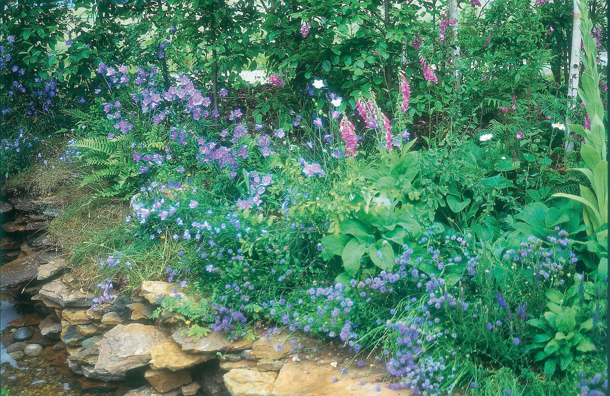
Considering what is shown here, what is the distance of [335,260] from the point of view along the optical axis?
330 cm

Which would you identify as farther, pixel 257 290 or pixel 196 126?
pixel 196 126

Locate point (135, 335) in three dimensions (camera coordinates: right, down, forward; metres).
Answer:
(-1.08, 0.87, 3.52)

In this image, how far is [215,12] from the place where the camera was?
4.52 m

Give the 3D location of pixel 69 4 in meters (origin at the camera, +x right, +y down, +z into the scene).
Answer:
(-2.35, -1.92, 5.51)

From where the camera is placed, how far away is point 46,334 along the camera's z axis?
4.13 metres

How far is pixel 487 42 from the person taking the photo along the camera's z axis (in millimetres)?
4660

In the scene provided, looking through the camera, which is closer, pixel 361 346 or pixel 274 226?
pixel 361 346

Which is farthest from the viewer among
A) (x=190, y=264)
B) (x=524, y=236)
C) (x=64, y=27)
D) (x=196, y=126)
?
(x=64, y=27)

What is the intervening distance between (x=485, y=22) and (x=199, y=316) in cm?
337

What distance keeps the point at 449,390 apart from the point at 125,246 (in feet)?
8.35

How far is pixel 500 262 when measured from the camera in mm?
2865

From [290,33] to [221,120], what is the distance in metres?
0.94

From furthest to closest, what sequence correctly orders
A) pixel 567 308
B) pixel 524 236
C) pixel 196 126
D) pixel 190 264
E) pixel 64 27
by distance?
1. pixel 64 27
2. pixel 196 126
3. pixel 190 264
4. pixel 524 236
5. pixel 567 308

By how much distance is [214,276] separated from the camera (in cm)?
351

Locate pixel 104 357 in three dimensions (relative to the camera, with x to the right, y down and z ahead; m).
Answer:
(-1.25, 1.00, 3.45)

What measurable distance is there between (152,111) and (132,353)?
7.29 feet

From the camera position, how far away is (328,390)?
8.80 ft

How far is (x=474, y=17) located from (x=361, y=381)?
3.50 meters

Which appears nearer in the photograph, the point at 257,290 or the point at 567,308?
the point at 567,308

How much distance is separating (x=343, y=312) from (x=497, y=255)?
2.83ft

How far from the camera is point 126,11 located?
5211 mm

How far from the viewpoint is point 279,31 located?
14.8ft
